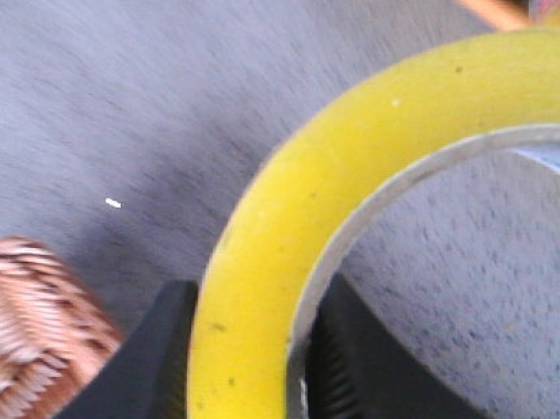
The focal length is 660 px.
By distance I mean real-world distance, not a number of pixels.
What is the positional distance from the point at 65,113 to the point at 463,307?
0.268 m

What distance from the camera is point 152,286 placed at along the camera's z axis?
1.216ft

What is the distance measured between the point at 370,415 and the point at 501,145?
44 mm

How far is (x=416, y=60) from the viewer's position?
100 millimetres

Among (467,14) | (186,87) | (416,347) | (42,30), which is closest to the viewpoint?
(416,347)

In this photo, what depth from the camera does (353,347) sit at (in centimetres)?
9.2

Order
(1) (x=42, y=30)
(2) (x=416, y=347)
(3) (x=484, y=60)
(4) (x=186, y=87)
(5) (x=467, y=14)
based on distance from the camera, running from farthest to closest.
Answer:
1. (1) (x=42, y=30)
2. (4) (x=186, y=87)
3. (5) (x=467, y=14)
4. (2) (x=416, y=347)
5. (3) (x=484, y=60)

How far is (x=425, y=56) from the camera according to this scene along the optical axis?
10.0 cm

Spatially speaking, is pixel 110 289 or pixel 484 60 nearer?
pixel 484 60

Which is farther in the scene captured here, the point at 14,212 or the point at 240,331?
the point at 14,212

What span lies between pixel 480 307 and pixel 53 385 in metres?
0.218

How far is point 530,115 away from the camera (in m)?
0.096

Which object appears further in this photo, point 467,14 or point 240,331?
point 467,14

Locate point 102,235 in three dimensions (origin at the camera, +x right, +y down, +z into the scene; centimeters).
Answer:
(-10.3, 1.5, 38.9)

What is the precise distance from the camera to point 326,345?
0.331 ft

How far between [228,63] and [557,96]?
1.057 ft

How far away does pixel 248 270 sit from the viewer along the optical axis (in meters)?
0.100

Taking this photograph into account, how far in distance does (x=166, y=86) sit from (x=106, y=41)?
60mm

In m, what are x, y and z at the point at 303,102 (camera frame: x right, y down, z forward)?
(0.013, -0.062, 0.380)

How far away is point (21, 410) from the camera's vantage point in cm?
35.2

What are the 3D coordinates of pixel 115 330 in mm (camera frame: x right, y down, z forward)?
(-74, 54, 304)

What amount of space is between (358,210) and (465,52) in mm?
28

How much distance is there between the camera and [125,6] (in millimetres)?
435
